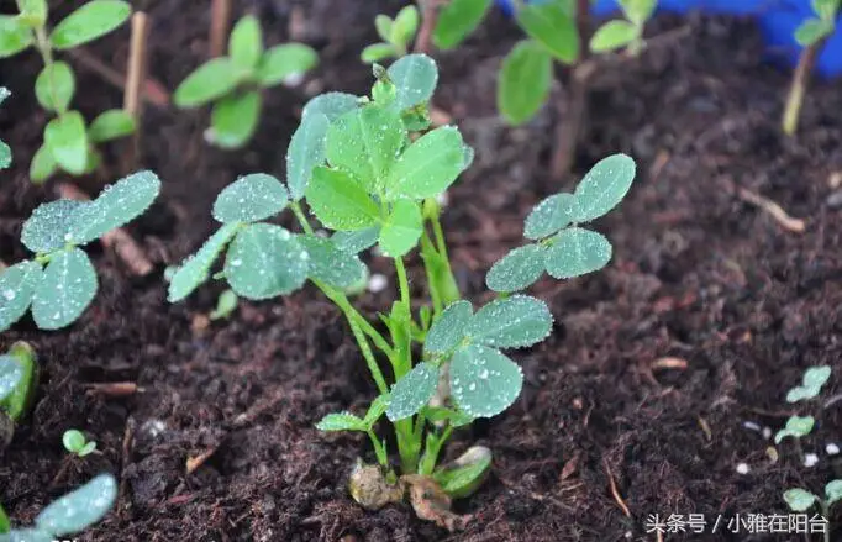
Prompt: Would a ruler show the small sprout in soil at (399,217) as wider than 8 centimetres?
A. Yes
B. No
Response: A

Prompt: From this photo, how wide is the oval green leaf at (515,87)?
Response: 1.7 centimetres.

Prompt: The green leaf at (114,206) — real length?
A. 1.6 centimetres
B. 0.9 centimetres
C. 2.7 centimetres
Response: C

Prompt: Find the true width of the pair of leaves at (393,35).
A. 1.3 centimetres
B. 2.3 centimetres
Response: A

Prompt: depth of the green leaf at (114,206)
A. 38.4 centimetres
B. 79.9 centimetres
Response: A

